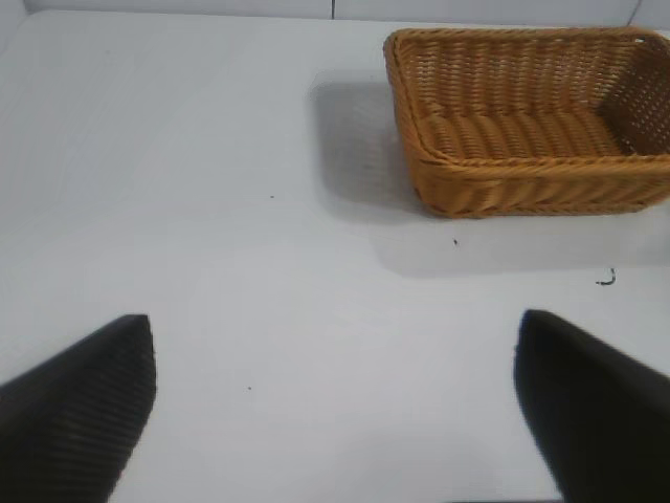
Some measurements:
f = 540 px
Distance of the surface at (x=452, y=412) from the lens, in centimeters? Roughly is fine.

The camera is 37cm from the surface at (x=452, y=412).

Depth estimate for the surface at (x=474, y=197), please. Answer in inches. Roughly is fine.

It's 17in away.

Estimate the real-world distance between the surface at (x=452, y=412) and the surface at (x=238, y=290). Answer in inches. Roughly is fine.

Looks like 7in.

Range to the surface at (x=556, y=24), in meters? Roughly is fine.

Its depth is about 0.71m.

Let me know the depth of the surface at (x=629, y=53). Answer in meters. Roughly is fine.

The camera is 0.53m from the surface at (x=629, y=53).

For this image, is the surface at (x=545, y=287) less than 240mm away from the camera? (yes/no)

No

